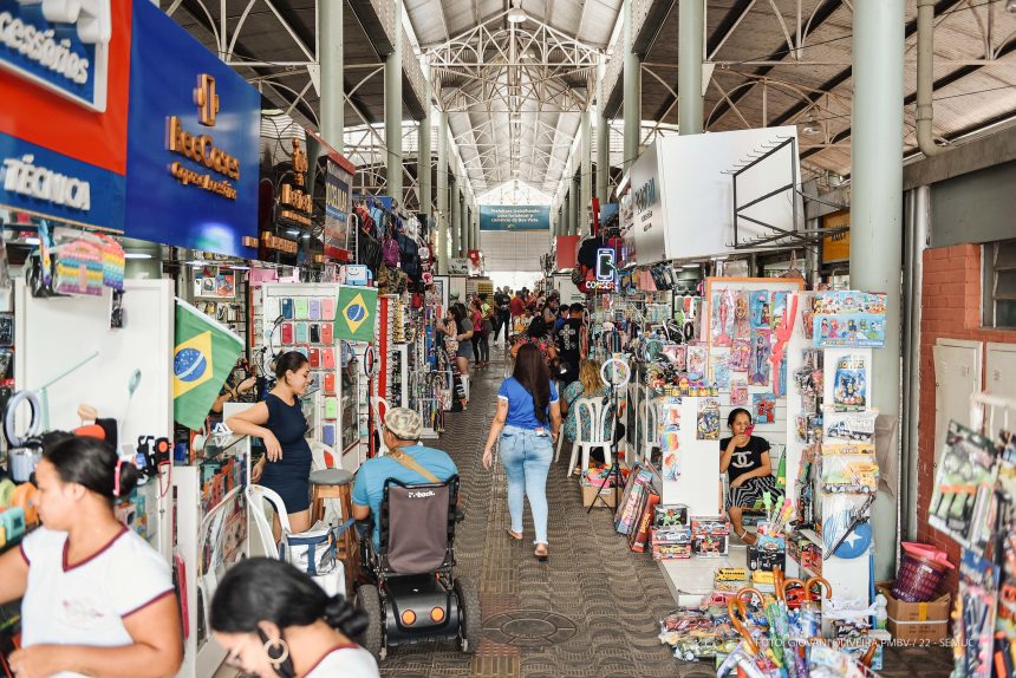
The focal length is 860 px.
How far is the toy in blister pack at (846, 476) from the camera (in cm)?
458.6
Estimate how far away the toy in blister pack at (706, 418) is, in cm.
636.7
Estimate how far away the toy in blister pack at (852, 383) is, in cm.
469.5
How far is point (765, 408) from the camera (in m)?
6.664
